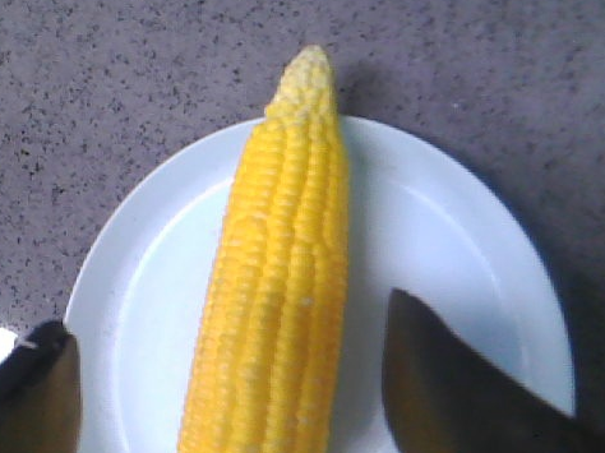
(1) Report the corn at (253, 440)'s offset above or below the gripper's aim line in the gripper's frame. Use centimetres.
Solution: down 5.9 centimetres
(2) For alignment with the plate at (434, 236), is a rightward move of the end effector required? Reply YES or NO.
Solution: YES
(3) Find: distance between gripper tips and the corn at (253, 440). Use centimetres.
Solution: 7.5 centimetres
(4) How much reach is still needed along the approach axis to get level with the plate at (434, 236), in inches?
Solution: 3.9 inches
